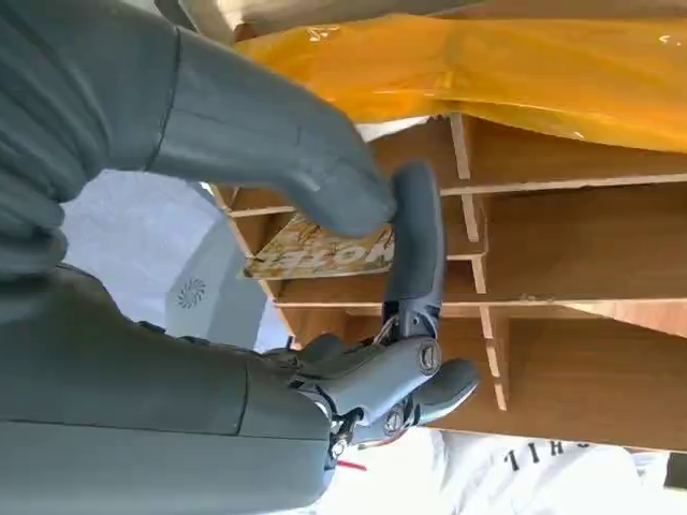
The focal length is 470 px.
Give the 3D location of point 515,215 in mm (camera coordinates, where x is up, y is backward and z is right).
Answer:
(18, -193, 74)

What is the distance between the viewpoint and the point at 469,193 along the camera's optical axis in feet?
0.510

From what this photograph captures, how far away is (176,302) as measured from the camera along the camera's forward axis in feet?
4.368

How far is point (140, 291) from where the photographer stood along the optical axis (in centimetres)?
308.2

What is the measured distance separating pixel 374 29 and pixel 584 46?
0.244 feet

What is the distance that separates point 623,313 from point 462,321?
0.280 ft

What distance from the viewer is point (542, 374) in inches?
8.91

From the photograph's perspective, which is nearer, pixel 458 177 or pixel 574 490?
pixel 458 177

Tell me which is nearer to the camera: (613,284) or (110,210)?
(613,284)

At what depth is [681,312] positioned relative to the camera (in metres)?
0.175

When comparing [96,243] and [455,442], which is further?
[96,243]

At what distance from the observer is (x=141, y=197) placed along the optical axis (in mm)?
1948

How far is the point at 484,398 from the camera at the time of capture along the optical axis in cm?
23.2

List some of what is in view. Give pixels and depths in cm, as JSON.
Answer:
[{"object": "card", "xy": [319, 250], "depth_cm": 14.9}]

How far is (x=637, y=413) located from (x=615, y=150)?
5.29 inches

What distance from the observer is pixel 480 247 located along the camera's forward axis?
165 millimetres

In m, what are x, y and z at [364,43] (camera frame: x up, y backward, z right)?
(0.078, -0.168, 0.008)
